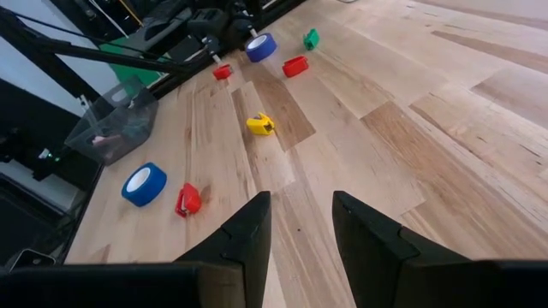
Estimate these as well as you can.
(1) how far is the blue tape roll seen at (145, 183) in front of gripper along the direction its pointing
Tell me briefly.
Solution: Roughly 9.8 inches.
(2) How much lateral travel brings the tool tip in line with the yellow stapler seen at (259, 123)? Tell me briefly.
Solution: Maybe 1.4 inches left.
(3) Along the gripper's pointing direction, how far is the fingertip plane from the yellow stapler seen at (259, 123)? Tell me briefly.
Solution: 9.7 inches or so.
(4) Relative to my fingertips, how far to the side is the blue tape roll seen at (145, 183)? Tell me briefly.
Solution: 7.7 inches left, approximately.
